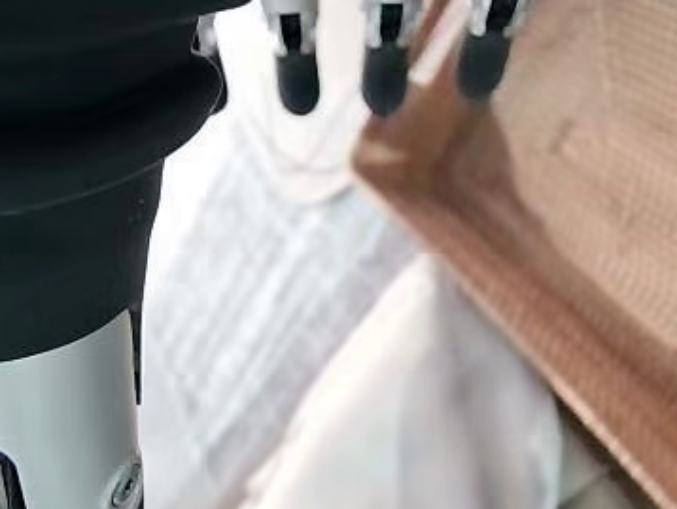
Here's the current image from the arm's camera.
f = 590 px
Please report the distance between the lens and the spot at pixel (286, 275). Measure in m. About 0.965 meters.
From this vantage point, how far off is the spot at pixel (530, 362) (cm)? I'd say 42.2 centimeters.
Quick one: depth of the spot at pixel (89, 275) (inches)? Around 2.3 inches.
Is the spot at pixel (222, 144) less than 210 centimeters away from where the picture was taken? yes
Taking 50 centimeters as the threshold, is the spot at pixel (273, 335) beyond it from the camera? yes
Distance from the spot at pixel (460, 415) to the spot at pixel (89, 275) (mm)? roughly 374 millimeters
